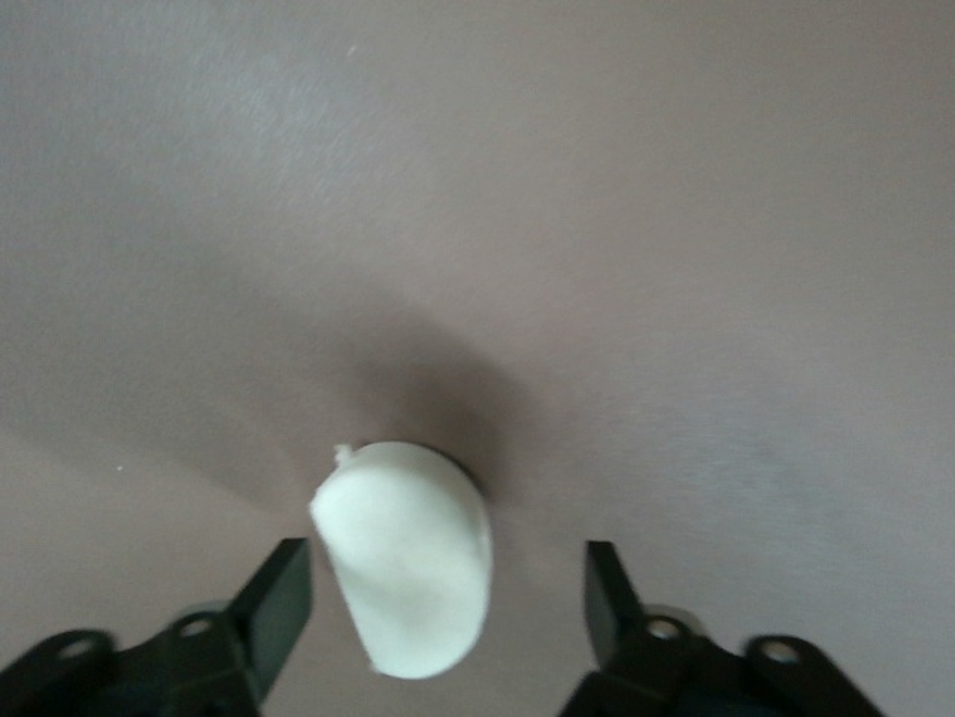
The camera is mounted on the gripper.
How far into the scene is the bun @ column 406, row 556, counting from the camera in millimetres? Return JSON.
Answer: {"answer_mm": 158}
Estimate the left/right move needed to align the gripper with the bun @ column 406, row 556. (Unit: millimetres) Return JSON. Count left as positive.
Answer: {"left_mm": 10}
